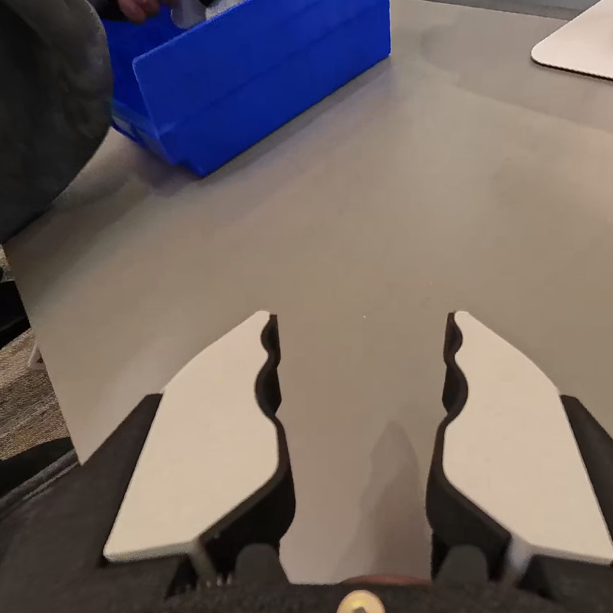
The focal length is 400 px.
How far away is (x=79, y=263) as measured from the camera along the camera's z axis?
378 millimetres

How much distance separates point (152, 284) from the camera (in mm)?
330

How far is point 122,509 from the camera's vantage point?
68 millimetres

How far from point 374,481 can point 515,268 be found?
0.153 m

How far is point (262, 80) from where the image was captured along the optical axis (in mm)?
392

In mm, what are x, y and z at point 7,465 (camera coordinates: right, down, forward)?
(-260, 146, 388)

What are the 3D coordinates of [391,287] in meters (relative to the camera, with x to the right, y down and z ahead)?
(0.058, -0.011, 0.252)

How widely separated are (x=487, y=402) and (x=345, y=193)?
0.273 m

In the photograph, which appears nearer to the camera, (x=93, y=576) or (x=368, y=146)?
(x=93, y=576)

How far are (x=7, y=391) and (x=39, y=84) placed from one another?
1.371 metres

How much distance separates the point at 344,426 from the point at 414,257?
125 millimetres

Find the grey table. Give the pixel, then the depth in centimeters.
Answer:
[507,229], 25.2 centimeters

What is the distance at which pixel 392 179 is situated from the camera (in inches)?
12.75

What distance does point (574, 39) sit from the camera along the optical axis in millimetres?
370

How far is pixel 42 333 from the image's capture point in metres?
0.331

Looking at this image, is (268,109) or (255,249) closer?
(255,249)

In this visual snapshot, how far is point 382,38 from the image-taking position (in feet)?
1.478

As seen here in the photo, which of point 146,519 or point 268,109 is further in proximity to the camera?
point 268,109
